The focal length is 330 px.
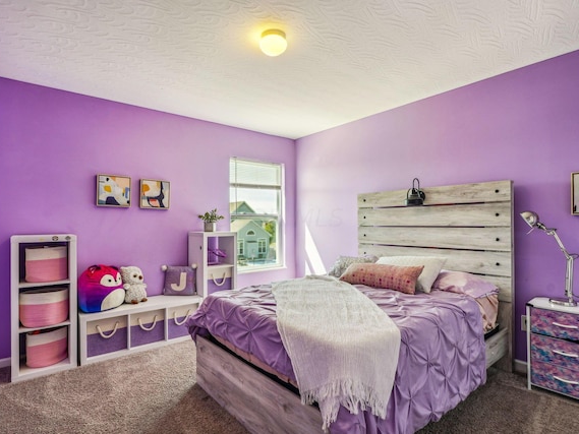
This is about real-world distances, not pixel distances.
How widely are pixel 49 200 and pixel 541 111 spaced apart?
170 inches

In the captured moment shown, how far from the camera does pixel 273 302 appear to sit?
224 cm

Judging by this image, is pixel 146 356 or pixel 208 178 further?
pixel 208 178

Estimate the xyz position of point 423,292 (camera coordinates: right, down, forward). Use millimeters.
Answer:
(1077, 605, 2659)

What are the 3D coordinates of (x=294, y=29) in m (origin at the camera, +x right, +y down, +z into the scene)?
(0.03, -1.23, 2.15)

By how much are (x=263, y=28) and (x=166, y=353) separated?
114 inches

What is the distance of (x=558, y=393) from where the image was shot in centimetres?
232

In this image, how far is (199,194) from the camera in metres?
3.98

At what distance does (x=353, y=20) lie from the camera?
2057 mm

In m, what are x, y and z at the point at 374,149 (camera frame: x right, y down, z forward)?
(1.01, -0.80, 3.90)

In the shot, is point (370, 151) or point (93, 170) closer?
point (93, 170)

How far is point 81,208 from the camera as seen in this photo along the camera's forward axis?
10.3ft

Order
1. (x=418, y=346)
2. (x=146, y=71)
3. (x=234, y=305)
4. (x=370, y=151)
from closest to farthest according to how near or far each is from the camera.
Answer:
1. (x=418, y=346)
2. (x=234, y=305)
3. (x=146, y=71)
4. (x=370, y=151)

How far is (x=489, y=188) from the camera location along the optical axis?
2832mm

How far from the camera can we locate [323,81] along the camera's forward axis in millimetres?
2952

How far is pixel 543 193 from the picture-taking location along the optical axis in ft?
8.76

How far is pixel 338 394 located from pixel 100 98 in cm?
346

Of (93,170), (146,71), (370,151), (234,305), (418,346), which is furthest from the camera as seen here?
(370,151)

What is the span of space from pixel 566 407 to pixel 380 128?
2907 millimetres

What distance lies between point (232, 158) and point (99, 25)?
7.66ft

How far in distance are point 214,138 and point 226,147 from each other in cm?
20

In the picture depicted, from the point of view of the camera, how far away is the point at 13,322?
2.46m

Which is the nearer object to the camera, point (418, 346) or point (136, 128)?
point (418, 346)
